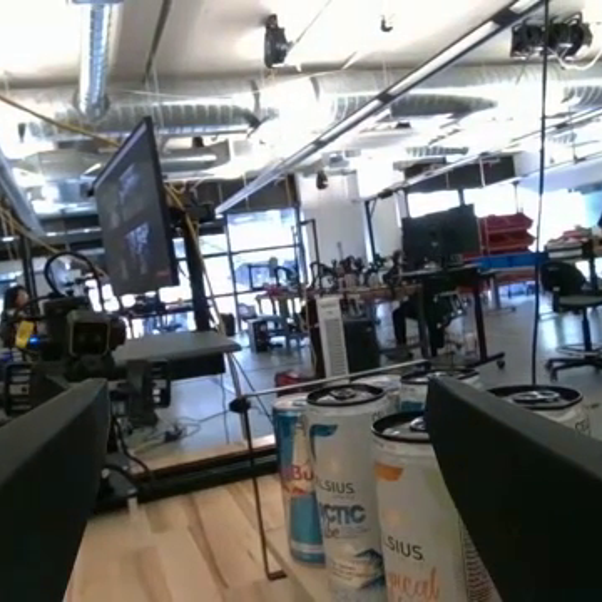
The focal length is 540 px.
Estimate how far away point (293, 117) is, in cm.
471.7
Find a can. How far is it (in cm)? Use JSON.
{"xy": [288, 408], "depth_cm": 45.2}
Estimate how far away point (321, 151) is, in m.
5.170
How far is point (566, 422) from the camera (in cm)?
27.9
